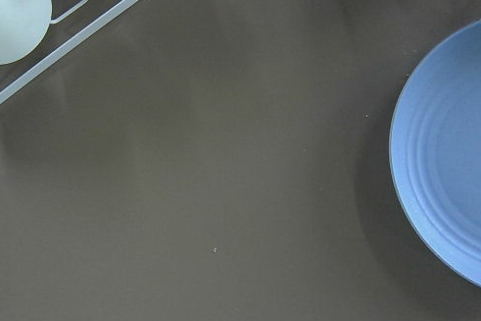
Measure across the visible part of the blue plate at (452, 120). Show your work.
Physical size ≈ 18.0 cm
Edge pixels: (451, 36), (451, 267)
Size in the image = 267 - 36 = 231 px
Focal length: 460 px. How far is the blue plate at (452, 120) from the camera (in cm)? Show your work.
Distance = focal length × physical size / size in the image = 460 × 18.0 / 231 = 35.8 cm
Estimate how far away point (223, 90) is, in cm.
40.2
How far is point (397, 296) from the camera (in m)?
0.370
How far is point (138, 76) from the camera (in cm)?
41.2
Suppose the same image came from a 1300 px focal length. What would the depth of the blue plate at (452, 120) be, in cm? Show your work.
Distance = focal length × physical size / size in the image = 1300 × 18.0 / 231 = 101.3 cm
